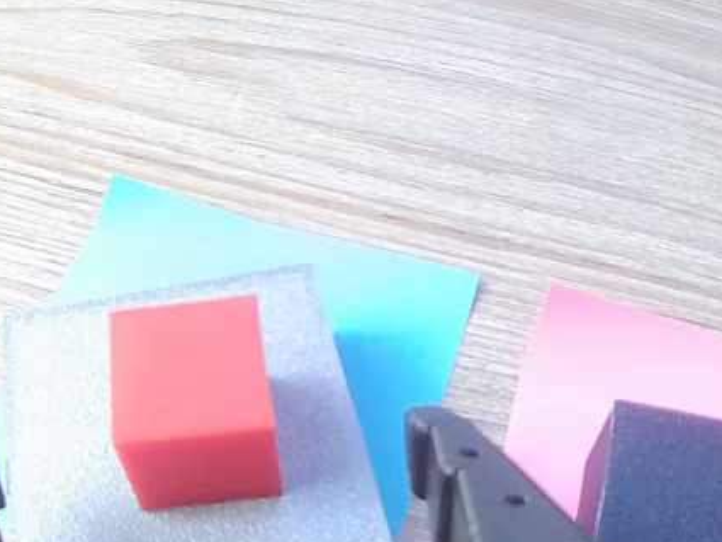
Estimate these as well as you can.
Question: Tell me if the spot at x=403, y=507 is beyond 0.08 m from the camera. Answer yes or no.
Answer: Yes

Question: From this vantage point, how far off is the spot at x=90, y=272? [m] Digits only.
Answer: 0.229

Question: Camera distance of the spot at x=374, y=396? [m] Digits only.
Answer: 0.214

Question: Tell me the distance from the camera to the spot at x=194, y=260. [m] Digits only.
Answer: 0.235

